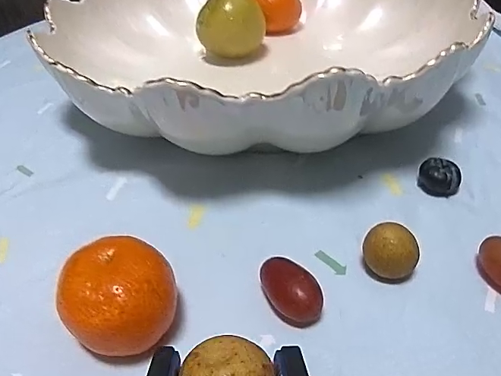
Query: To put the white scalloped ceramic bowl near 381,42 at the mandarin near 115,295, which way in the frame must it move? Answer with up or down.
Result: Down
Query: Getting the white scalloped ceramic bowl near 381,42 to the mandarin means moving it which way on screen, right or left?
Result: Left
Query: If the mandarin stays put, does the white scalloped ceramic bowl near 381,42 need a nudge closer to the camera or farther from the camera to meet it?
Result: Closer
Query: Is the measured width of the mandarin below 0.09 m?
Result: Yes
